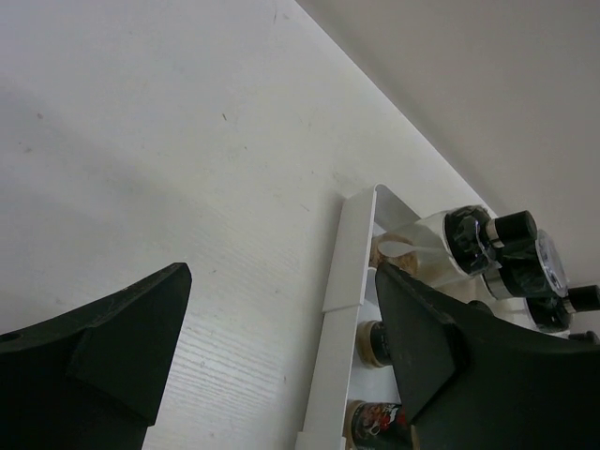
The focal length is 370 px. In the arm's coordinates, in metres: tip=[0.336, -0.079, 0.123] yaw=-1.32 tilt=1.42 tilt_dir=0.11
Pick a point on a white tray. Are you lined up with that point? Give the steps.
White tray: at (371, 213)
Where the gripper would land if lowered straight down: (168, 320)
Error right in the image: about 0.148 m
Error up in the image: about 0.109 m
Image right, in the arm's axes = (cos(yaw), sin(yaw)) = (cos(-1.32), sin(-1.32)) = (0.248, -0.969)
Image up, in the arm's axes = (-sin(yaw), cos(yaw)) = (0.969, 0.248)
Move = error right * image right + error up * image up = 0.148 * (0.248, -0.969) + 0.109 * (0.969, 0.248) = (0.142, -0.116) m
New position = tip + move = (0.336, -0.079) + (0.142, -0.116) = (0.478, -0.195) m
Length of the move = sqrt(0.142^2 + (-0.116)^2) = 0.183 m
Lined up (within 0.02 m)? 0.183 >= 0.02, so no
